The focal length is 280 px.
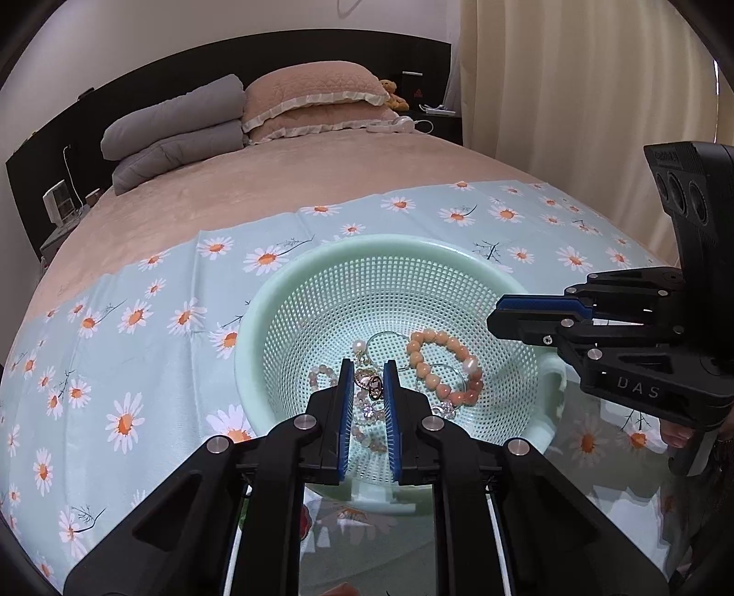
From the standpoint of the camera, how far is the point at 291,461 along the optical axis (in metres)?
0.062

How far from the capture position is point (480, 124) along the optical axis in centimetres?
125.0

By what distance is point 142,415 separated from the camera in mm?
178

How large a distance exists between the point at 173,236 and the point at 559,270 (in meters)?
0.623

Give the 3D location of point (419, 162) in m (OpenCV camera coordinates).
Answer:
(0.133, -0.345, 0.650)

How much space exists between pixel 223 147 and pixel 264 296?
1036 mm

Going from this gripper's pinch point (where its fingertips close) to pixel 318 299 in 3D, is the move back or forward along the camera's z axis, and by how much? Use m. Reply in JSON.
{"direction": "forward", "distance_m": 0.096}

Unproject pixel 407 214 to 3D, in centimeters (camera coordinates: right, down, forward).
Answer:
(6.5, -13.2, 42.8)

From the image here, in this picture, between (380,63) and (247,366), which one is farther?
(380,63)

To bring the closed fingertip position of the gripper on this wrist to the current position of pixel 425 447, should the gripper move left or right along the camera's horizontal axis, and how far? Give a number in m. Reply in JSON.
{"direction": "right", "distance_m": 0.017}

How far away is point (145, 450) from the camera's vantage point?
0.155 m

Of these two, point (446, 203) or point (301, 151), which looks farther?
point (301, 151)

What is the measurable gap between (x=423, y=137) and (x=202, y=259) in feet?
2.990

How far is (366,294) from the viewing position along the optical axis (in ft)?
0.825

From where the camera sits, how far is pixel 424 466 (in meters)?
0.065

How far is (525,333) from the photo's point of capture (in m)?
0.129

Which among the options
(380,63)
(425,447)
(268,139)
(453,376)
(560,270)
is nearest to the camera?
(425,447)

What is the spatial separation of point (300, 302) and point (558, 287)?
31.0 cm

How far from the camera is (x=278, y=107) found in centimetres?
92.9

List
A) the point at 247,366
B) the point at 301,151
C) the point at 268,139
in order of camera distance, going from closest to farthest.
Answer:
the point at 247,366, the point at 301,151, the point at 268,139

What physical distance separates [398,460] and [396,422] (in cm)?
1.6

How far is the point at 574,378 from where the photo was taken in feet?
0.695

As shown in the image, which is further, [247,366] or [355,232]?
[355,232]

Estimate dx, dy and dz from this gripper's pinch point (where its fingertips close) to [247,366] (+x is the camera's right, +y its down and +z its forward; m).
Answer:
(-0.063, 0.001, 0.008)

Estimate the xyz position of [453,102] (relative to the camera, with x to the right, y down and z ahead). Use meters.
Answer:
(0.551, -1.246, 1.413)

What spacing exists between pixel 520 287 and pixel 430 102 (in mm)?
1806

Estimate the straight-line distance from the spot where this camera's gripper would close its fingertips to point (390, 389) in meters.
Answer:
0.031
